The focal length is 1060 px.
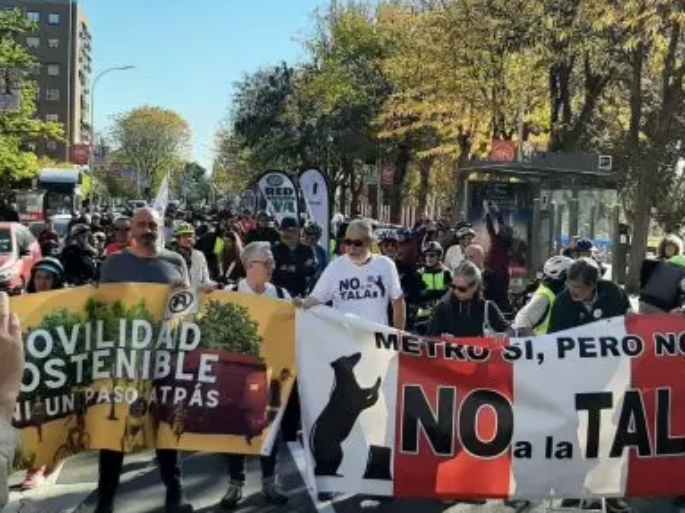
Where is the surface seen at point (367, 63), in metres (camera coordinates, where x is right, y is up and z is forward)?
(1.03, 7.91, 43.23)

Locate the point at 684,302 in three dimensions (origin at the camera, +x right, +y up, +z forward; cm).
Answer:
(285, -39, 867)

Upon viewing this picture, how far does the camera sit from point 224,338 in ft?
21.2

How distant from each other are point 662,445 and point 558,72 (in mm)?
20758

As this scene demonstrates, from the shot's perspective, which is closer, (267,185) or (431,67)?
(267,185)

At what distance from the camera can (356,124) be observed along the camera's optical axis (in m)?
45.7

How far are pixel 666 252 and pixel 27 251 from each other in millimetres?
12690

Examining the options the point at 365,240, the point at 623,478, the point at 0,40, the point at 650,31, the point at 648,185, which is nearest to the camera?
the point at 623,478

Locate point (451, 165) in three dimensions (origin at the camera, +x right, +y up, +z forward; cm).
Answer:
(471, 394, 4535)

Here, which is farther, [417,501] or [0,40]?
[0,40]

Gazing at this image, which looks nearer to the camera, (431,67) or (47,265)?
(47,265)

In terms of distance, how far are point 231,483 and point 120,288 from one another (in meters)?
1.62

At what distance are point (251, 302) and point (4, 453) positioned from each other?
498cm

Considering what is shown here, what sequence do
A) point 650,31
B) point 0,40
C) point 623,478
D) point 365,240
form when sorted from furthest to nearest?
point 0,40, point 650,31, point 365,240, point 623,478

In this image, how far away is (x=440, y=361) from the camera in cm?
623

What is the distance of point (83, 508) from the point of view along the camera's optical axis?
274 inches

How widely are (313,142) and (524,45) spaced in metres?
26.1

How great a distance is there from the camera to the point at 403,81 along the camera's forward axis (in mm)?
35105

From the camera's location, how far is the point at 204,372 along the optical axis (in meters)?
6.39

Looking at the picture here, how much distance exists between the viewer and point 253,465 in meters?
8.31

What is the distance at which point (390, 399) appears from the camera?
20.3 ft

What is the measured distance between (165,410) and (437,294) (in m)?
4.83

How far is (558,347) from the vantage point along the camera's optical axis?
6198mm
